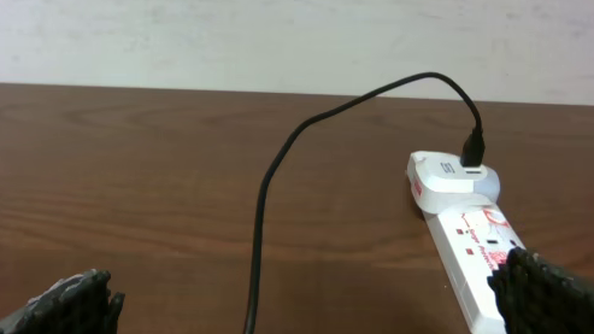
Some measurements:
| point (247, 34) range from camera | 57.6 centimeters. |
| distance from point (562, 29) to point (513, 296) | 62.8 centimeters. |
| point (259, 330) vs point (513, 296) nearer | Point (513, 296). |
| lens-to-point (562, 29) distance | 56.2 centimeters. |
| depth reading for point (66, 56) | 59.7 centimeters. |
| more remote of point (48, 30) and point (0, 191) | Point (48, 30). |
